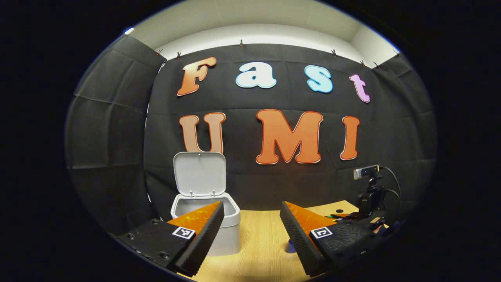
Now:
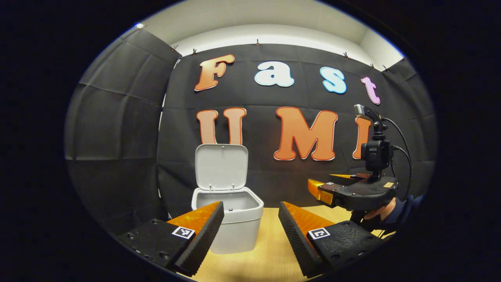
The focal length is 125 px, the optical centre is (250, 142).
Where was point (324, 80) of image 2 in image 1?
[308, 79]
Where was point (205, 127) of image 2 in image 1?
[187, 132]
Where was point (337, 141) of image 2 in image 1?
[323, 142]
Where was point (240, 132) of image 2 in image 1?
[220, 138]
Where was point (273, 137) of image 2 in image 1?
[255, 141]
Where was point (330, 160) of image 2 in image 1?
[316, 163]
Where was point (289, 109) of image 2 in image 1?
[270, 111]
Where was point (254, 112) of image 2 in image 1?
[235, 116]
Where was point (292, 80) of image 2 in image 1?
[274, 81]
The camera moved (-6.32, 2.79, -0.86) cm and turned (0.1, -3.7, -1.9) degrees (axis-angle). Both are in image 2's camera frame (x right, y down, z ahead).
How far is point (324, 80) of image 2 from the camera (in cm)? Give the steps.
Same point in image 1: (308, 79)
Lens distortion: too large to triangulate
Estimated depth ≈ 64.3 cm
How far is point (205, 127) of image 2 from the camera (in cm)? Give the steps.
Same point in image 1: (187, 132)
Lens distortion: too large to triangulate
Estimated depth ≈ 78.1 cm
